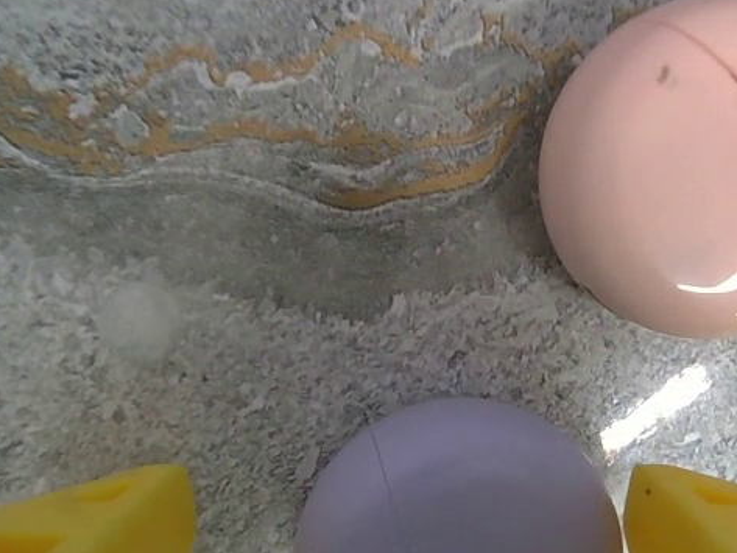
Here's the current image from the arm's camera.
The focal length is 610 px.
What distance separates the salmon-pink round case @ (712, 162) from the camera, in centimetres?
7.8 centimetres
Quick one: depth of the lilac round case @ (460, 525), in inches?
3.2 inches
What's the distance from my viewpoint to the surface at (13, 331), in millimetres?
93 millimetres
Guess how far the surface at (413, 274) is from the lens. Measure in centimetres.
9.7 centimetres
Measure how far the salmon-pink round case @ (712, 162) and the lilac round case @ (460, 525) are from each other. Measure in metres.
0.059 metres
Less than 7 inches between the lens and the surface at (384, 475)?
yes
